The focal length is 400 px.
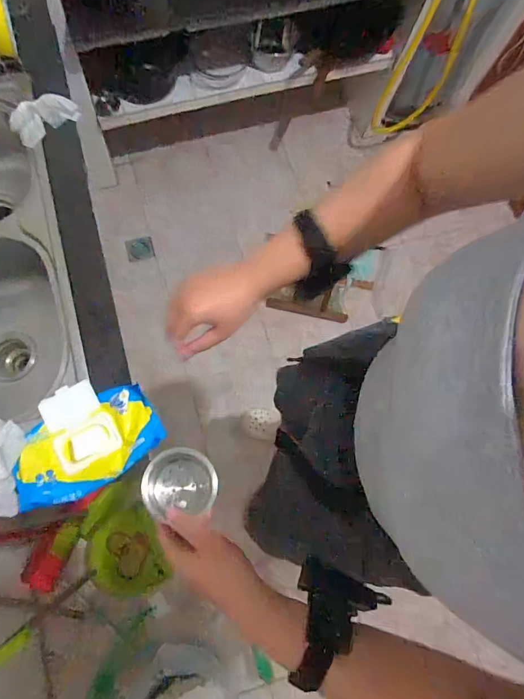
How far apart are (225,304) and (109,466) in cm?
31.3

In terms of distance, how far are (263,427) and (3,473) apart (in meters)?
1.004

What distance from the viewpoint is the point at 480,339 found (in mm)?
246

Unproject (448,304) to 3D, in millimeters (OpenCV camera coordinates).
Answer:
(118, -27, 276)

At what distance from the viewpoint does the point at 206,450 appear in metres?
1.409

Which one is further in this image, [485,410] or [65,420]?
[65,420]

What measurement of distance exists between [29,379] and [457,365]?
0.889 meters

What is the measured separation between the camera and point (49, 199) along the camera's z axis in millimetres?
709

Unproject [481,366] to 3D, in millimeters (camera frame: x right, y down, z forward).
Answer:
(122, 11, 242)

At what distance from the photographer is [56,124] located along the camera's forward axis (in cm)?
81.3

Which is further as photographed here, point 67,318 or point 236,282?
point 67,318

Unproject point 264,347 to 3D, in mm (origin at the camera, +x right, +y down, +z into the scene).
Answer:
(-4, 3, 1541)

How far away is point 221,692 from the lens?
933 millimetres

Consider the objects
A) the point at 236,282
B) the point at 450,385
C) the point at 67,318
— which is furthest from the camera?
the point at 67,318

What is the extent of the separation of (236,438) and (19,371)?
2.645 ft

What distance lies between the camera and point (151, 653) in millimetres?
961

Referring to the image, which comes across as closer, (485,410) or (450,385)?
(485,410)

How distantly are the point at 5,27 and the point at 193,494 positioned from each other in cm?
100.5

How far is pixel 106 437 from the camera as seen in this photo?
22.85 inches

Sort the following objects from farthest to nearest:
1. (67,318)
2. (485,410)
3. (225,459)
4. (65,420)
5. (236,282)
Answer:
(225,459) → (67,318) → (65,420) → (236,282) → (485,410)

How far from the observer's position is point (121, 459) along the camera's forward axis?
1.880 ft

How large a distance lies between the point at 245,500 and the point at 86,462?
0.856 m

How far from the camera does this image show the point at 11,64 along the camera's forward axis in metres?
0.821
